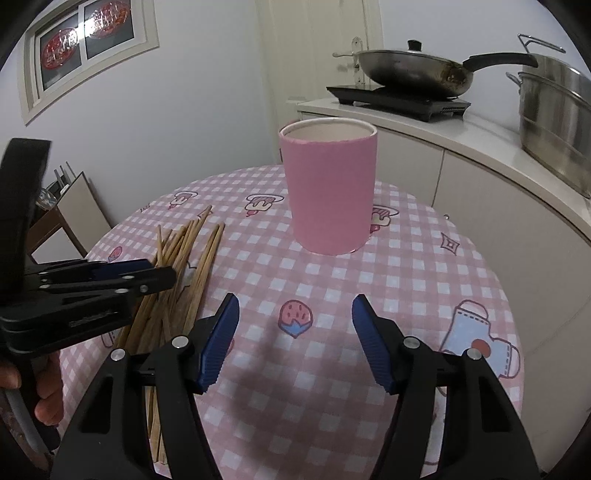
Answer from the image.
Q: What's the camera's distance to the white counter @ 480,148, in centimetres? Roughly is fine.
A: Somewhere near 24cm.
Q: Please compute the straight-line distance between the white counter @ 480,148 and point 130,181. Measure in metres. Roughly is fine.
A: Looks like 1.69m.
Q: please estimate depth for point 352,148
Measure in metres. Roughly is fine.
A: Point 352,148 sits about 0.14m away.
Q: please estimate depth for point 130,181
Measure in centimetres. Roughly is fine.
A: I'd say 119cm.
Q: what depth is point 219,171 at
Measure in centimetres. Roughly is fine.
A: Around 156cm.
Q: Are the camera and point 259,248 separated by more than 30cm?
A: no
